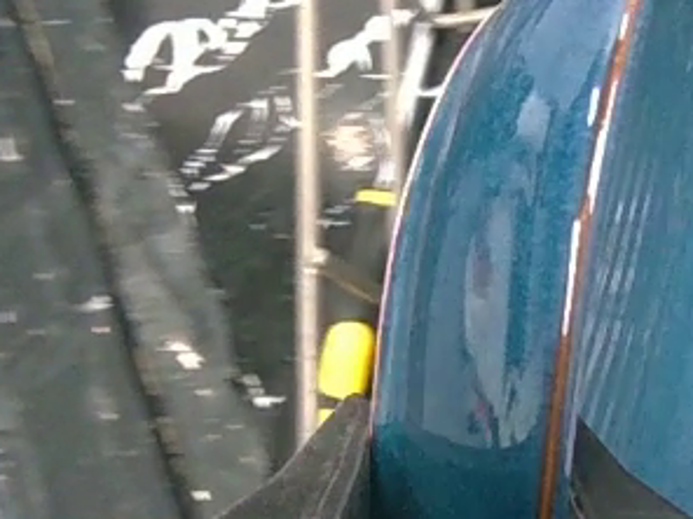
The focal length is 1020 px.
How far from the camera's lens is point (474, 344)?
104 mm

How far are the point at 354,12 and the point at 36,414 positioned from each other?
174 mm

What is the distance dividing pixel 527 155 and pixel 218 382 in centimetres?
24.7

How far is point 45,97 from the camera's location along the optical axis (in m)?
0.392

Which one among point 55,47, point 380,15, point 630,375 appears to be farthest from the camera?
point 55,47

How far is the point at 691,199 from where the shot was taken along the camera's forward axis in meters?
0.179

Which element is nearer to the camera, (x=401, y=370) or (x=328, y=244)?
(x=401, y=370)

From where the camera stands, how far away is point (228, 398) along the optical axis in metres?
0.334

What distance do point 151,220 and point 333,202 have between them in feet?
0.228

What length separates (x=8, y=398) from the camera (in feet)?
1.199

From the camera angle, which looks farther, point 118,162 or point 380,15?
point 118,162

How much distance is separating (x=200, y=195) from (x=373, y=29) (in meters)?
0.081

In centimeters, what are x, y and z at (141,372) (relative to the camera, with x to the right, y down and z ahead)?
(-6.7, 3.8, 35.0)

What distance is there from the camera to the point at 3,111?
39.8 cm

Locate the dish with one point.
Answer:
[598,178]

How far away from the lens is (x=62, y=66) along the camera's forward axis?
39.2 centimetres

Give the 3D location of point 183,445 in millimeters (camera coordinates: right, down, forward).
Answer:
(-52, 61, 338)

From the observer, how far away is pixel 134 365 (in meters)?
0.351
